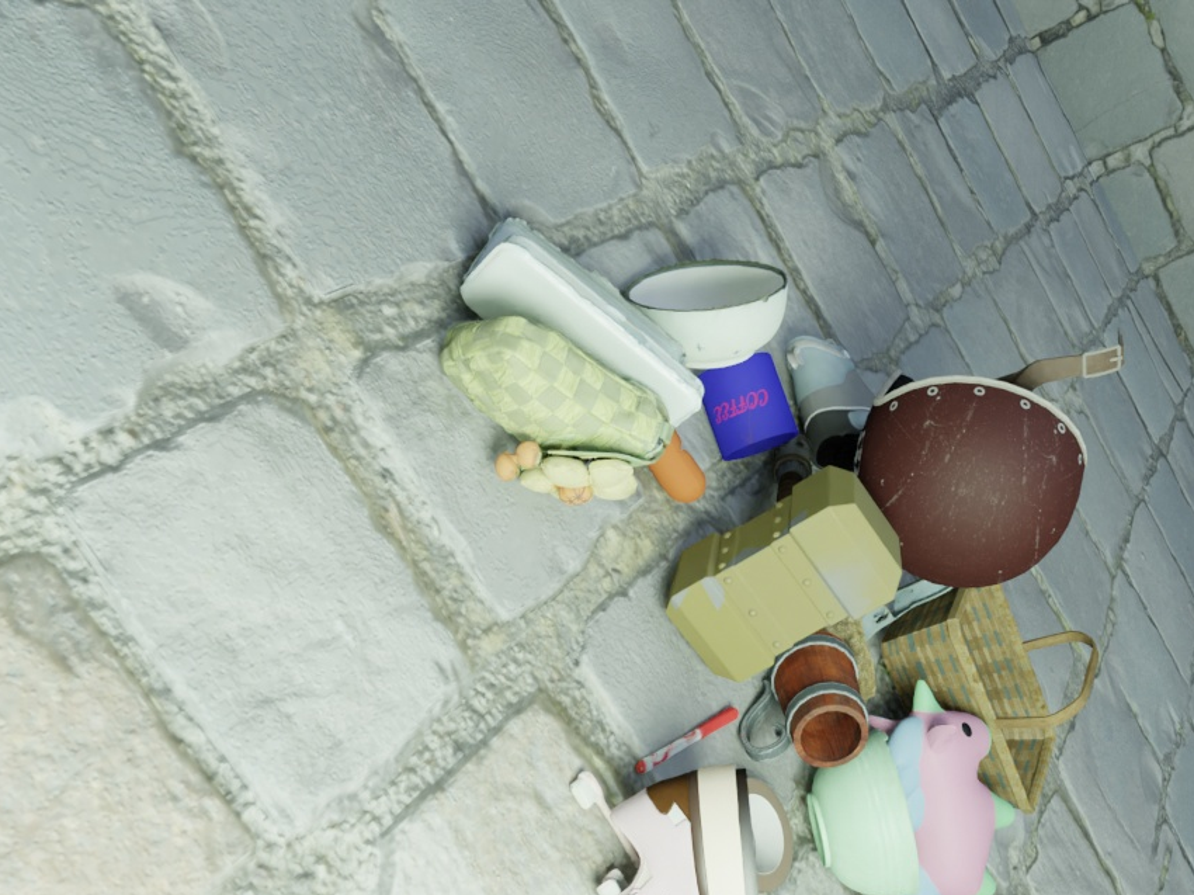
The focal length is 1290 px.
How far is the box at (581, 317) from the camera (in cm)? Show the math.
Endpoints: (479, 253), (700, 409)
True size ≈ 22.4 cm
Size in the image = sqrt((700 - 479)^2 + (409 - 253)^2) = 271 px
Depth = focal length * true size / size in the image = 1290 * 22.4 / 271 = 106.6 cm
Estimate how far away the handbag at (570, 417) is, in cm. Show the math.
Endpoints: (449, 330), (653, 463)
True size ≈ 19.0 cm
Size in the image = sqrt((653 - 449)^2 + (463 - 330)^2) = 244 px
Depth = focal length * true size / size in the image = 1290 * 19.0 / 244 = 100.5 cm
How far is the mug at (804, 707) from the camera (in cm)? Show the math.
Endpoints: (818, 631), (818, 768)
True size ≈ 12.2 cm
Size in the image = 768 - 631 = 137 px
Depth = focal length * true size / size in the image = 1290 * 12.2 / 137 = 114.9 cm
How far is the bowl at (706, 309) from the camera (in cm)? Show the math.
Endpoints: (625, 294), (788, 293)
True size ≈ 15.4 cm
Size in the image = sqrt((788 - 625)^2 + (294 - 293)^2) = 163 px
Depth = focal length * true size / size in the image = 1290 * 15.4 / 163 = 121.9 cm
